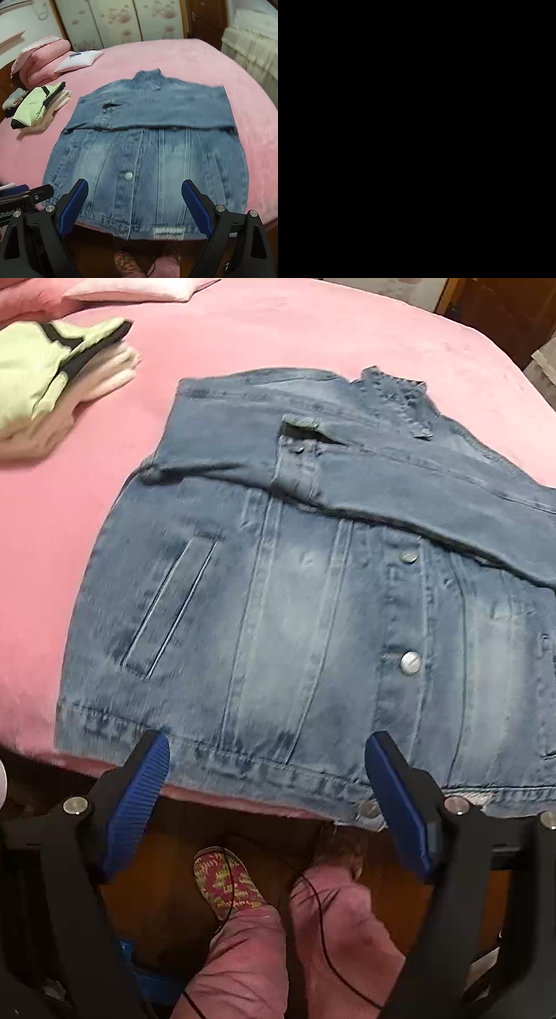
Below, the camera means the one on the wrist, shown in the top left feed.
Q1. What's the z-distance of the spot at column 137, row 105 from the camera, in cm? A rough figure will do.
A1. 47

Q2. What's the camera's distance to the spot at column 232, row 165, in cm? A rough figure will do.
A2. 30

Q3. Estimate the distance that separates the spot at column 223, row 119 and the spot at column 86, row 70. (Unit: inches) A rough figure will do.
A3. 35

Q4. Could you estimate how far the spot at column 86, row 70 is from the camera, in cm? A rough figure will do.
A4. 79

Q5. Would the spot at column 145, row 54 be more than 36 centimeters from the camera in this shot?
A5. yes

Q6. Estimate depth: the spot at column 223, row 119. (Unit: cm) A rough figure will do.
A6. 39

